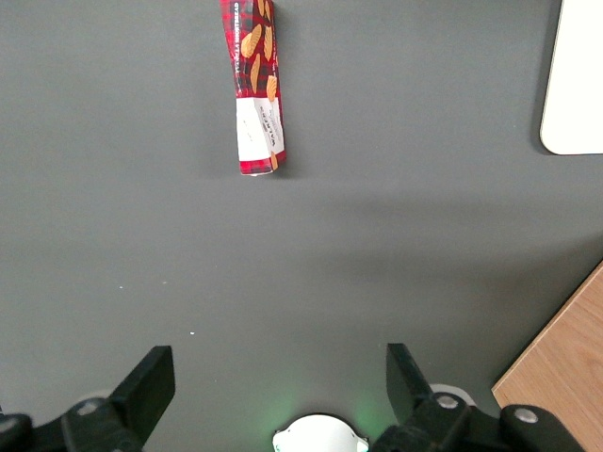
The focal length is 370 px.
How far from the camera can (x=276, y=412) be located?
0.707 meters

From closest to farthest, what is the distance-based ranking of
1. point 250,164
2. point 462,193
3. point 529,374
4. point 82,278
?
1. point 250,164
2. point 462,193
3. point 529,374
4. point 82,278

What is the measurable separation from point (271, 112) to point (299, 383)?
484 millimetres

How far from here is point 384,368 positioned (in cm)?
65.5

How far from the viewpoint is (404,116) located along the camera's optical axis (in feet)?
1.684

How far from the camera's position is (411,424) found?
92mm

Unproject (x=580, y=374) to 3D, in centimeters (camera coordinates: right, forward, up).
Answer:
(38.1, 50.1, -19.8)

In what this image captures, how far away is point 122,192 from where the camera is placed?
22.89 inches

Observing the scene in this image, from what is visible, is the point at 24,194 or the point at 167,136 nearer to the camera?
the point at 167,136

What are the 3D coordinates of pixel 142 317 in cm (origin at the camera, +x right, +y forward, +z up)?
(-29.2, 65.8, -15.7)

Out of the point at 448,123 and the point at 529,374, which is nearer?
the point at 448,123

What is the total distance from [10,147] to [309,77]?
18.83 inches

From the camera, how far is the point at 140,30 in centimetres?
50.2

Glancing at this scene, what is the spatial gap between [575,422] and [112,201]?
737 millimetres

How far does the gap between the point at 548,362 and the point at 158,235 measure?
2.122ft

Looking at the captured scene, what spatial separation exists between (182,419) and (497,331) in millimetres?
620

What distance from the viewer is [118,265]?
62.5 cm

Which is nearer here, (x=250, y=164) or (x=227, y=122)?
(x=250, y=164)

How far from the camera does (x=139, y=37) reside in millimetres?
505

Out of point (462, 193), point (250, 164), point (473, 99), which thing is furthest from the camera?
point (462, 193)

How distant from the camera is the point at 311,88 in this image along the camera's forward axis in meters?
0.511

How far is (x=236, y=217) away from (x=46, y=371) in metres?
0.517

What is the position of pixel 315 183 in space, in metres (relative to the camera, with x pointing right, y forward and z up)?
(0.017, 0.555, 0.072)
